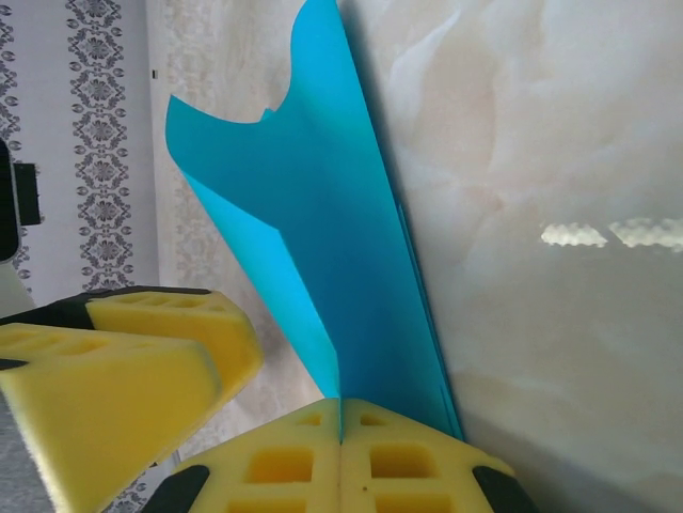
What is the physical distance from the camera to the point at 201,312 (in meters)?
0.128

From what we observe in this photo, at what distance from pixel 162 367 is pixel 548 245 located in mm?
82

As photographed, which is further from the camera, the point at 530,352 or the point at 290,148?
the point at 290,148

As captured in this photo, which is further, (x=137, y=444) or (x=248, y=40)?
(x=248, y=40)

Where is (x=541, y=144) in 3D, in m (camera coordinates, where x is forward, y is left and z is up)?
(0.063, -0.030, 0.017)

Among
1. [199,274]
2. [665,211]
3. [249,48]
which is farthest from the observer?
[199,274]

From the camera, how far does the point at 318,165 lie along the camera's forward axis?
0.100 meters

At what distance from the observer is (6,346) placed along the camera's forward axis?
0.100 metres

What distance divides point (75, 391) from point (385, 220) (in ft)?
0.232

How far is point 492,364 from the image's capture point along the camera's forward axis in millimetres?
73

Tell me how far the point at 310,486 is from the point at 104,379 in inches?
2.06

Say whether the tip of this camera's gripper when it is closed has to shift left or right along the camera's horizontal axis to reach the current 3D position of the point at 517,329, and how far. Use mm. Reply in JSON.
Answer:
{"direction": "right", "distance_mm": 28}

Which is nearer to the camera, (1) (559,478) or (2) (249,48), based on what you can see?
(1) (559,478)

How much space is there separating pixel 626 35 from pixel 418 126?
0.133 feet

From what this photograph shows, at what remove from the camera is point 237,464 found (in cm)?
6.5

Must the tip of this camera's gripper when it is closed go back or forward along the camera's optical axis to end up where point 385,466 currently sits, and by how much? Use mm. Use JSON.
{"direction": "back", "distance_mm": 22}

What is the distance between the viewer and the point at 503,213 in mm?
69

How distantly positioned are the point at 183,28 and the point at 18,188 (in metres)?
0.260

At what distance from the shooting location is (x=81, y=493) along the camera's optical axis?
7.5 cm

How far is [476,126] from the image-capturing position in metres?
0.074

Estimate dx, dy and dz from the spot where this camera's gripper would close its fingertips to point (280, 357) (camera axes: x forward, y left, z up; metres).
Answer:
(0.073, 0.025, -0.003)

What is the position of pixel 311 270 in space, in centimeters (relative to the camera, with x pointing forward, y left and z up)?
(8.8, 0.6, -0.2)

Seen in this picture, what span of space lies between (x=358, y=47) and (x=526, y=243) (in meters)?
0.070

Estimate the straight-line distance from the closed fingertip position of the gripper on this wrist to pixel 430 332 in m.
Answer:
0.029

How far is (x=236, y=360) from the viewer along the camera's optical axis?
0.119 meters

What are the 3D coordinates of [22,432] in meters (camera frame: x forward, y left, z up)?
(0.075, 0.057, -0.031)

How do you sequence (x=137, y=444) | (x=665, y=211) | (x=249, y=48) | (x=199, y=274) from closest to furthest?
1. (x=665, y=211)
2. (x=137, y=444)
3. (x=249, y=48)
4. (x=199, y=274)
